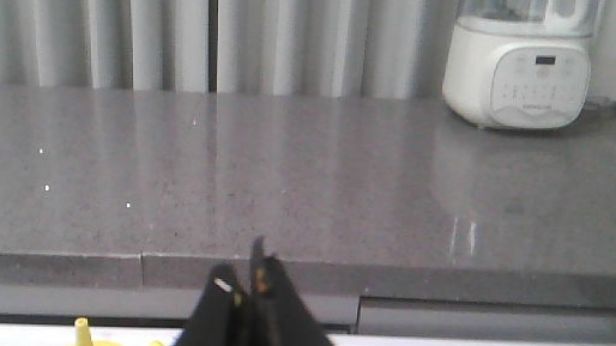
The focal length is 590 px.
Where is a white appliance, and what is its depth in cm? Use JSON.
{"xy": [519, 61], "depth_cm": 92.7}
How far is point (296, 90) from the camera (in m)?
1.231
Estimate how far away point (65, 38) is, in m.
1.207
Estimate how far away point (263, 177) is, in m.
0.794
